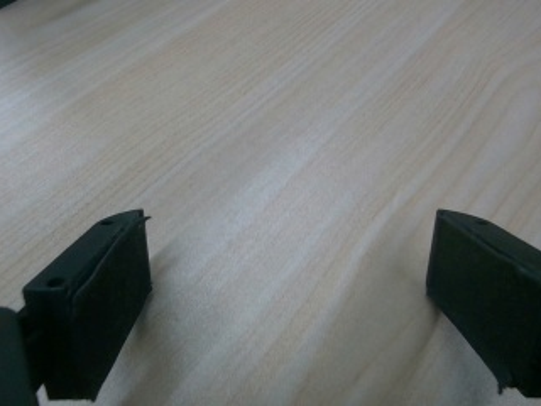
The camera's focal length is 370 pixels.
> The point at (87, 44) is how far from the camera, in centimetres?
roughly 15.3 cm
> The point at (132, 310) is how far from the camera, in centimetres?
roughly 8.3 cm
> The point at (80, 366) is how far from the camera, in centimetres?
roughly 6.1 cm
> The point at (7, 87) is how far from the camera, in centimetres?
roughly 13.9 cm
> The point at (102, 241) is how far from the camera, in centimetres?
roughly 7.2 cm
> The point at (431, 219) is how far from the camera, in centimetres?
roughly 11.9 cm
